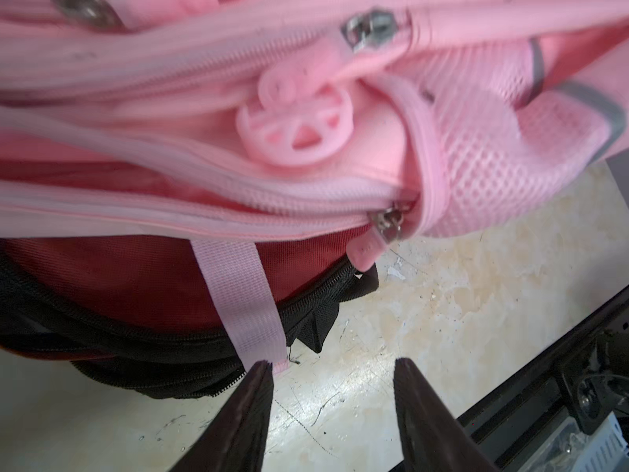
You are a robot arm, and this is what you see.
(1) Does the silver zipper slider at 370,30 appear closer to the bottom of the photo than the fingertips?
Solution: No.
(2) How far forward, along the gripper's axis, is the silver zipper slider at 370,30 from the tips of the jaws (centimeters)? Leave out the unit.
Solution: 3
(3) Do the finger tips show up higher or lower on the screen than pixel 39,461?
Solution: Higher.
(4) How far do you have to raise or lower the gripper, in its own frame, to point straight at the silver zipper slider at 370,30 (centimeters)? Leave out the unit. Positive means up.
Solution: 10
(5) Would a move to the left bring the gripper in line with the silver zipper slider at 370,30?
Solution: No.
